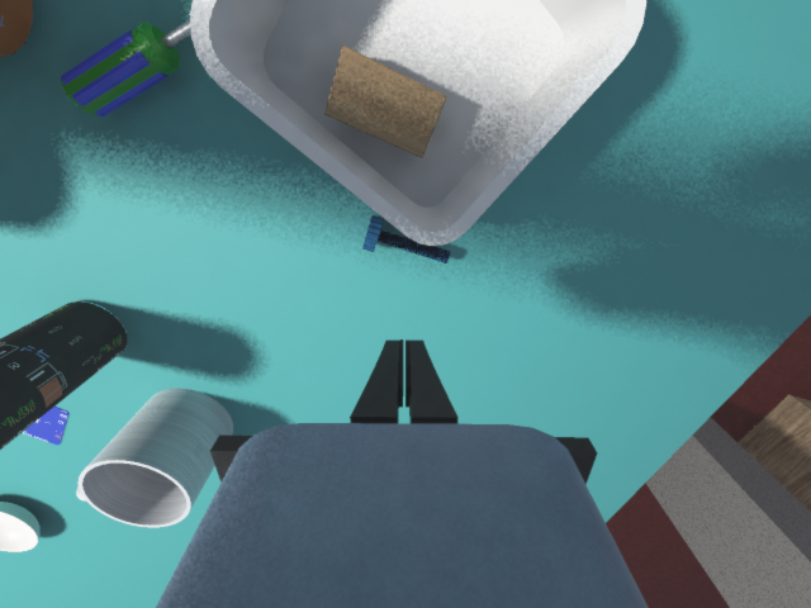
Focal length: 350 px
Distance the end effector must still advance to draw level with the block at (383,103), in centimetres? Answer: Approximately 9.1cm.
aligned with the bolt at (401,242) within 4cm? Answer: yes
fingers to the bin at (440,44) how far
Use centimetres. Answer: Distance is 17.5cm.
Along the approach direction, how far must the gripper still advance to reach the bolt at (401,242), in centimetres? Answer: Looks like 10.8cm.
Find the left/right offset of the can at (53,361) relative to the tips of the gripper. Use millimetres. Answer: Around 229mm left.
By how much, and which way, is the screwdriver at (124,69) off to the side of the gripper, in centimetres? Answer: My estimate is 14.9cm left.
